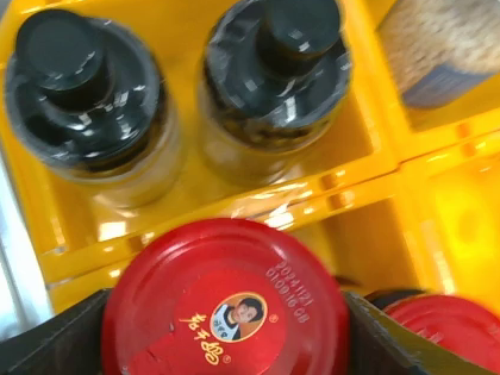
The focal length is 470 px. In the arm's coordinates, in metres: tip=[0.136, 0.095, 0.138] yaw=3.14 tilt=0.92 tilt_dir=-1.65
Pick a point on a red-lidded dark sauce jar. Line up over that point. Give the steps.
Red-lidded dark sauce jar: at (223, 331)
Spot straight below the gripper: (227, 303)
Error right in the image ≈ -0.003 m
Error up in the image ≈ -0.004 m
Image right, in the arm's axes = (cos(yaw), sin(yaw)) = (cos(3.14), sin(3.14)) = (-1.000, 0.002)
Image up, in the arm's axes = (-sin(yaw), cos(yaw)) = (-0.002, -1.000)
Move = error right × image right + error up × image up = -0.003 × (-1.000, 0.002) + (-0.004) × (-0.002, -1.000) = (0.003, 0.004) m
Target = tip + move = (0.136, 0.095) + (0.003, 0.004) = (0.139, 0.099) m
Length of the move = √(0.003² + 0.004²) = 0.005 m
Lined up to begin with (within 0.02 m)? 0.005 < 0.02, so yes
